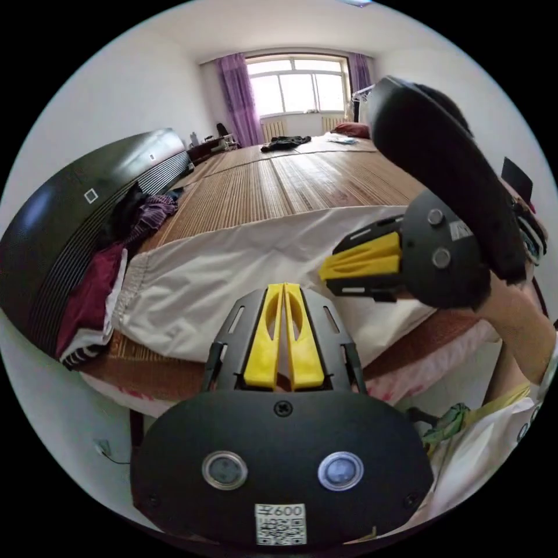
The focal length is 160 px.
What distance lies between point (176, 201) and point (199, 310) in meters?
1.103

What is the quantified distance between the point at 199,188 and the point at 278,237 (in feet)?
3.382

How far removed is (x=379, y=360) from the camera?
27.6 cm

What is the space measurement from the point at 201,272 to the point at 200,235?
0.541 feet

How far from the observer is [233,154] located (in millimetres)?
1751

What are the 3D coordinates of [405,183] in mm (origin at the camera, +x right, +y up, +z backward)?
(743, 603, -705)

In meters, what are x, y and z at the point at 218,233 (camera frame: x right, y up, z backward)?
(-0.204, 0.162, -0.489)

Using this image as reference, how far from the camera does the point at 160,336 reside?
323mm

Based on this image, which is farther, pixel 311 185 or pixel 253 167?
pixel 253 167

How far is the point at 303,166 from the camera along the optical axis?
95.2 centimetres

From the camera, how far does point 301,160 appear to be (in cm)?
105.4

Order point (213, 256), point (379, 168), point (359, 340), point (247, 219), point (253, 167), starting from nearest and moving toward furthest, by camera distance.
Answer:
point (359, 340)
point (213, 256)
point (247, 219)
point (379, 168)
point (253, 167)

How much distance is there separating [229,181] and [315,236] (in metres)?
0.923

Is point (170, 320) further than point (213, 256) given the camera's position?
No

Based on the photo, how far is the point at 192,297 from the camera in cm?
36.9

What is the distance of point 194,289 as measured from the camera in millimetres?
379

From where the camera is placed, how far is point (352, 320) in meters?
0.300

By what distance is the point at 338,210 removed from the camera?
19.52 inches

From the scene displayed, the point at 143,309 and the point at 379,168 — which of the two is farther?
the point at 379,168

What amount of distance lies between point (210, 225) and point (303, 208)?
0.409 m

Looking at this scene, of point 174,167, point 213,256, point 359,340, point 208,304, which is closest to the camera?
point 359,340

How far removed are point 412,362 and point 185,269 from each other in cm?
60.8

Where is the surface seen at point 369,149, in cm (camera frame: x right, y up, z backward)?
(88.5, 135.8, -117.6)
